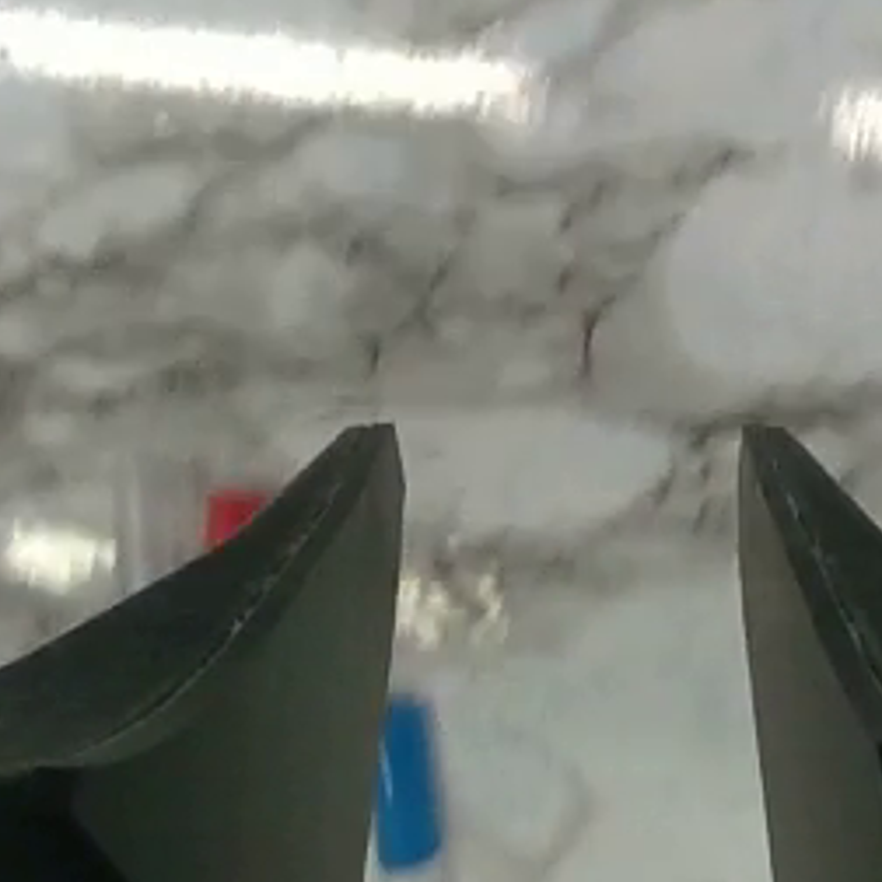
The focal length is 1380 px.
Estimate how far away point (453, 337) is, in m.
0.260
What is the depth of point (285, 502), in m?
0.119
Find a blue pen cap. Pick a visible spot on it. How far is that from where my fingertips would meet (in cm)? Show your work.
Where the fingertips would meet: pixel (569, 462), depth ~ 14.9 cm
Blue pen cap: pixel (411, 817), depth ~ 26.3 cm
Ahead = object depth - fingertip depth = 26.3 - 14.9 = 11.4 cm
Right of the fingertips ~ -3.5 cm
Down from the fingertips ~ 8.4 cm
Straight-line distance = sqrt(ahead**2 + right**2 + down**2) = sqrt(11.4**2 + (-3.5)**2 + 8.4**2) = 14.6 cm
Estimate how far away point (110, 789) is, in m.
0.064
